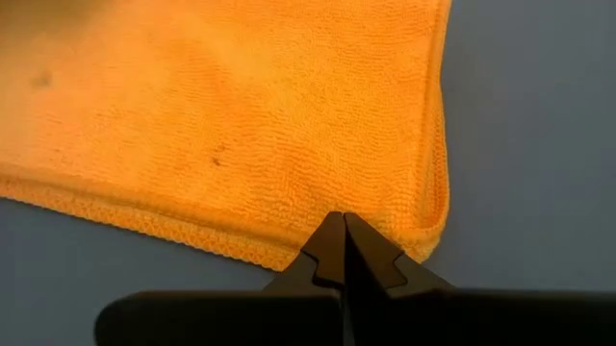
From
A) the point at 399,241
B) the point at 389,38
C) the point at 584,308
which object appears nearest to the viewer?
the point at 584,308

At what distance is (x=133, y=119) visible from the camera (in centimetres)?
13.4

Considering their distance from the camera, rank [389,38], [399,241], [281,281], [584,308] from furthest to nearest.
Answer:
[389,38], [399,241], [281,281], [584,308]

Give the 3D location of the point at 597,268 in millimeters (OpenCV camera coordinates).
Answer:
(102, 34, 110)

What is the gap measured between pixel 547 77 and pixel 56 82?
9.28 inches

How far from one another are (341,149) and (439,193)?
4.1 cm

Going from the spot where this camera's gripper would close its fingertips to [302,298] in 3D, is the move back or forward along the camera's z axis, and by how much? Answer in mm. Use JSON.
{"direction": "back", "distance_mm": 74}

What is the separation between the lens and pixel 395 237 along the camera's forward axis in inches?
4.21

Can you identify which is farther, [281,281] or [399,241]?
[399,241]

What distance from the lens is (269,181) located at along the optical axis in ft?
0.395

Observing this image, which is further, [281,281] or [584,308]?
[281,281]

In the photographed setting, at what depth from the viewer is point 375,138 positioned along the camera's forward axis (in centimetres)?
12.7

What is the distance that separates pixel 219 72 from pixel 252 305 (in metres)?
0.129

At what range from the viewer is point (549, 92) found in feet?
0.493

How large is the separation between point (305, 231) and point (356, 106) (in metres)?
0.058

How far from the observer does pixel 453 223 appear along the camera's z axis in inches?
4.61

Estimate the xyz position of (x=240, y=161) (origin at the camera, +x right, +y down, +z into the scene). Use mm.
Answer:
(-28, -5, 125)

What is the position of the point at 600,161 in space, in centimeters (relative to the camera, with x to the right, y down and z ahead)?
(12.3, -0.5, 13.1)

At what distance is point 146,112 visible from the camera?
0.136 meters

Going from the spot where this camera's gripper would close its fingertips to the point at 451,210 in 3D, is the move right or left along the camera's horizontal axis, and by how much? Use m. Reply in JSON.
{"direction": "right", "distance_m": 0.044}

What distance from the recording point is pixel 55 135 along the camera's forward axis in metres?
0.131

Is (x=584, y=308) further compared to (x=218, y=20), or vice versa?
(x=218, y=20)

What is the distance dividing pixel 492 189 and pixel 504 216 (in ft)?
0.038

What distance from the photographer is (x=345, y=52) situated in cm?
14.5

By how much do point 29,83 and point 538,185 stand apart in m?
0.225

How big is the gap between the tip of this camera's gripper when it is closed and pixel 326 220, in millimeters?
14

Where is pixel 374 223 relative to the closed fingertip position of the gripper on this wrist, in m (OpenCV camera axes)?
(0.012, -0.001, 0.001)
